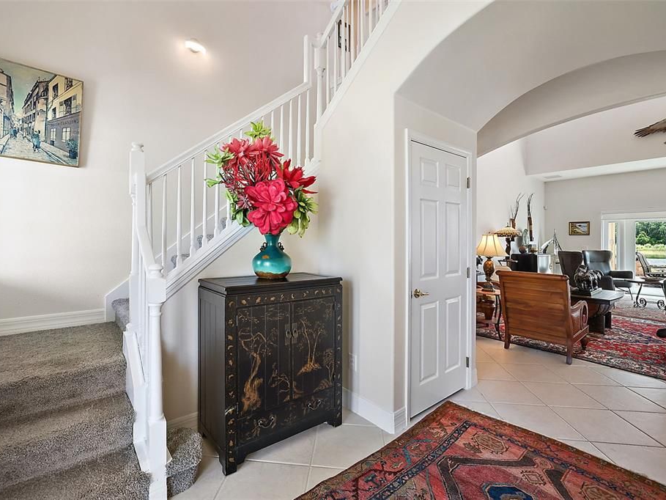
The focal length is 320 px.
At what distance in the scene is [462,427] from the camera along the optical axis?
7.34 ft

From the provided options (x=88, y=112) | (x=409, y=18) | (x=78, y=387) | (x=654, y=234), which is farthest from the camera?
(x=654, y=234)

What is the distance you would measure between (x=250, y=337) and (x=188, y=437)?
657 millimetres

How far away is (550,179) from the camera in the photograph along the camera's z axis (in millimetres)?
8630

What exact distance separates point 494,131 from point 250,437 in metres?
3.63

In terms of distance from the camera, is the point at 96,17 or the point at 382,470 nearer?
the point at 382,470

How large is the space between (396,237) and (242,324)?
1.14 m

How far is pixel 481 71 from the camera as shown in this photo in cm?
220

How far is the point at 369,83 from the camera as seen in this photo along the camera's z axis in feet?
7.59

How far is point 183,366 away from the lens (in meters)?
2.06

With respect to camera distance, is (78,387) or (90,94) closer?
(78,387)

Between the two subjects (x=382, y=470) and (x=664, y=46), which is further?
(x=664, y=46)

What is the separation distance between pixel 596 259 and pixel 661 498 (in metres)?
6.99

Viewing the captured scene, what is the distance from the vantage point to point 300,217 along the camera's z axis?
6.96 feet

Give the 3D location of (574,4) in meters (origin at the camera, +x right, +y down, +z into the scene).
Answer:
(1.29, -1.32, 1.76)

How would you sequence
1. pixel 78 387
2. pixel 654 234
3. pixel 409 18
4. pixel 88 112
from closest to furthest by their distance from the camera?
1. pixel 78 387
2. pixel 409 18
3. pixel 88 112
4. pixel 654 234

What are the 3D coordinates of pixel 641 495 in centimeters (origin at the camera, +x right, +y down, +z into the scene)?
(153, 122, 165)

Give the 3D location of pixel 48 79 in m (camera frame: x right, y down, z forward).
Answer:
(-2.18, -1.30, 2.32)

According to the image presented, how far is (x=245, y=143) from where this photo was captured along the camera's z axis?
1.89 meters

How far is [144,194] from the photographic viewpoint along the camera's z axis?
1.79 meters

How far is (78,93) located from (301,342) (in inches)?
104

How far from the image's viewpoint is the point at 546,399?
8.72 ft

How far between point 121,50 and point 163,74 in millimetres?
344
